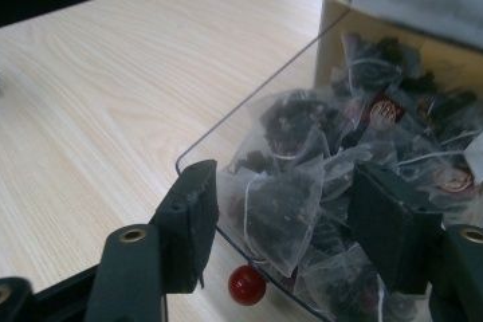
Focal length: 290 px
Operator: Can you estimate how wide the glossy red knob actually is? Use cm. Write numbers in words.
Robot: Two centimetres
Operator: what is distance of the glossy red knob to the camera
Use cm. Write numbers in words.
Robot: Thirteen centimetres
